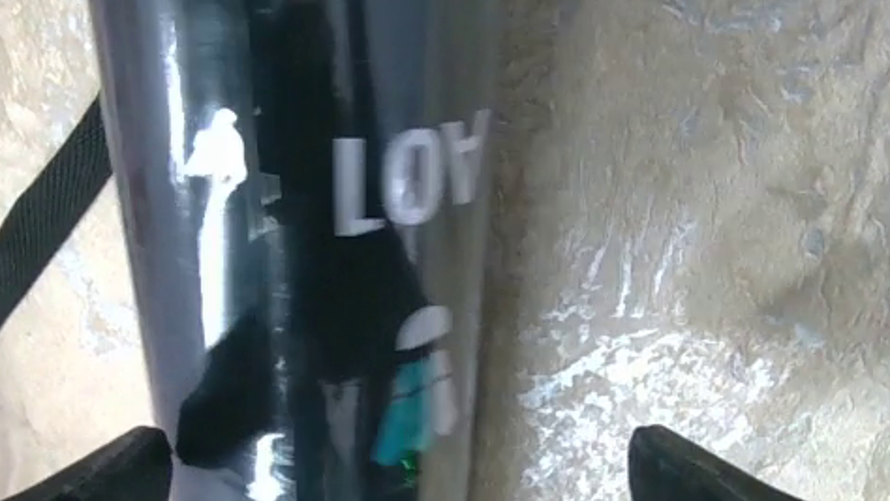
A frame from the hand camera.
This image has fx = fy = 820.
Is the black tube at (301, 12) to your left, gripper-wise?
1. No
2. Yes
2

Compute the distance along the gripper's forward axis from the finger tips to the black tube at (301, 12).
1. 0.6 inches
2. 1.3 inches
1

